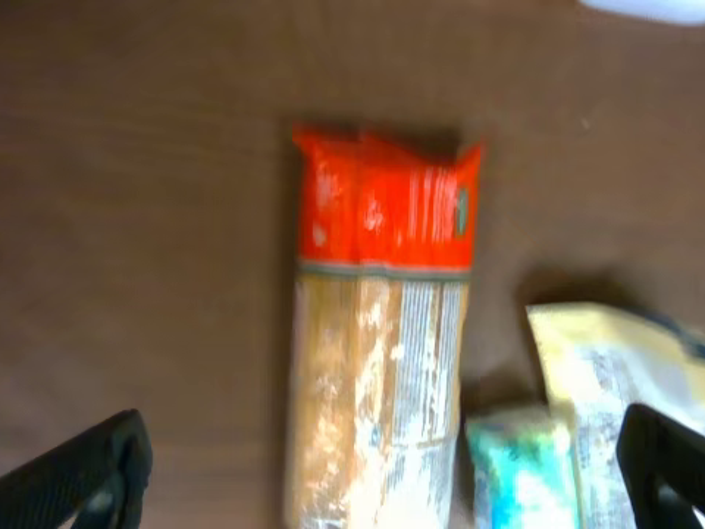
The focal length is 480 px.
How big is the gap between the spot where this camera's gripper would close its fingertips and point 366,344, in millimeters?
118

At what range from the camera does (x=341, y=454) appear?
0.218 metres

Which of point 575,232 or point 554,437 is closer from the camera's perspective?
point 554,437

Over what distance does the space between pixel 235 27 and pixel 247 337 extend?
155 mm

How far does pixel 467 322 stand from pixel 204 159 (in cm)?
16.1

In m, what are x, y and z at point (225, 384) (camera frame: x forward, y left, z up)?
(0.253, 0.066, -0.062)

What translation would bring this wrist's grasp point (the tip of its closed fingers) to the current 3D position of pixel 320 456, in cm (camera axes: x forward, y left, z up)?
(12.5, 2.1, -5.4)

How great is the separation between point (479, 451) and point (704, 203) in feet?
0.632

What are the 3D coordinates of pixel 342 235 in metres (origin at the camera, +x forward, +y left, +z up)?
(0.213, 0.004, 0.013)

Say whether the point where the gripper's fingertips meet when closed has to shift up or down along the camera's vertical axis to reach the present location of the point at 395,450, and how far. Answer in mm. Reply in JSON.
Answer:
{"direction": "down", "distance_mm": 52}

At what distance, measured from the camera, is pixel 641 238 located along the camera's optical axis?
26.0cm

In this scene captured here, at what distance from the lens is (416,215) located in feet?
0.699

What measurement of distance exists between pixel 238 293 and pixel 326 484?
0.102 meters

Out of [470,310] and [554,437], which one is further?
[470,310]

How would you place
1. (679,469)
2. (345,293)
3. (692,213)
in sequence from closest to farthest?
(679,469) < (345,293) < (692,213)

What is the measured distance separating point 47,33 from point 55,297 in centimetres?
12.5

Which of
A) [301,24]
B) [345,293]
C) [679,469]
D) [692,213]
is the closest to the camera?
[679,469]

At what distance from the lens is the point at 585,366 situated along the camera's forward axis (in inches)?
8.79

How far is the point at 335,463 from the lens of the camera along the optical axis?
219 mm

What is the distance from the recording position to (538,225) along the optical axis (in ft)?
0.839

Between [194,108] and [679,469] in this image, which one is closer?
[679,469]

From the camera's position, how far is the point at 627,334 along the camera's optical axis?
0.227 meters

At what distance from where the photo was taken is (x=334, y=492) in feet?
0.725

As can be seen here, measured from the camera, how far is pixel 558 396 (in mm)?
227

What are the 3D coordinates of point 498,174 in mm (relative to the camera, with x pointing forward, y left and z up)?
(252, -79, 49)

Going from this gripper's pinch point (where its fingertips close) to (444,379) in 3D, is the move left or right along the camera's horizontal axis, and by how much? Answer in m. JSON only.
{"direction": "right", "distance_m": 0.037}

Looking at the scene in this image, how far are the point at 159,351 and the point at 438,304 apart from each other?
144 mm
